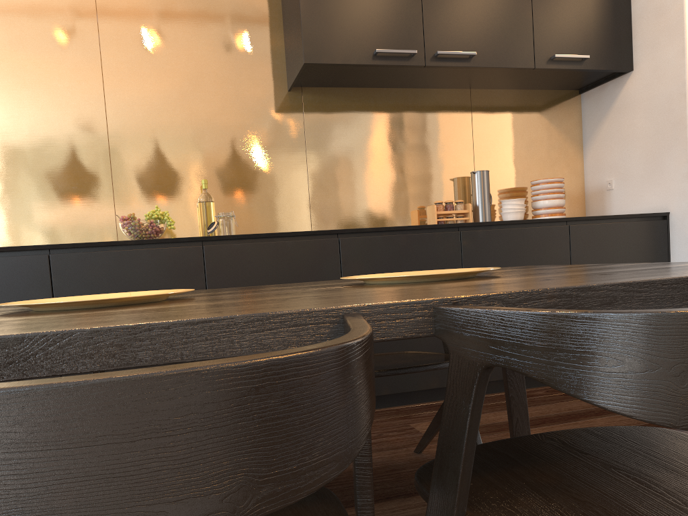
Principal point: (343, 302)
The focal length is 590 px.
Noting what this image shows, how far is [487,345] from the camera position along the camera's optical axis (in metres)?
0.64

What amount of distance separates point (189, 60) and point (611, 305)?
3.06 metres

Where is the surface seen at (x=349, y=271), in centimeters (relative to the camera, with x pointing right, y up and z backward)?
(3, 15, -283)

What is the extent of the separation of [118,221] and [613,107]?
2996 millimetres

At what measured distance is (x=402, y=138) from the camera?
11.8 feet

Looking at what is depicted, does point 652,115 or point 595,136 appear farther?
point 595,136

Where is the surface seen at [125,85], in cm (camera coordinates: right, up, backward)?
(-117, 116, -318)

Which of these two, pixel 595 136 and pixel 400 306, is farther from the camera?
pixel 595 136

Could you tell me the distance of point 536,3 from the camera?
327cm

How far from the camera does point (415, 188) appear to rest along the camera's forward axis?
3.64 meters

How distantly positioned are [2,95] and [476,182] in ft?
8.60

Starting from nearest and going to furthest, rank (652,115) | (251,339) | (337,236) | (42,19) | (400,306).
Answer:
(251,339) < (400,306) < (337,236) < (42,19) < (652,115)

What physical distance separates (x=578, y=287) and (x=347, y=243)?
209cm

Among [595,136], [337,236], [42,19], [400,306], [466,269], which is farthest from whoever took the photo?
[595,136]

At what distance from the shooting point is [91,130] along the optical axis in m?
3.15

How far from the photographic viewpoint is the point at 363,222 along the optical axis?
3.57 metres

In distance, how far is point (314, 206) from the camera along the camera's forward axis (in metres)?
3.48

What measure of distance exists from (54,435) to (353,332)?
0.24m

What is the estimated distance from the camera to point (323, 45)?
2.97m

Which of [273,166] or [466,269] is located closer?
[466,269]

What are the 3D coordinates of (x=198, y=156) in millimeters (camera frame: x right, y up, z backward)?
(-808, 813, -3299)

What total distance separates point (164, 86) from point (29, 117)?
2.30ft

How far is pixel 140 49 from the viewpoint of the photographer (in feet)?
10.5
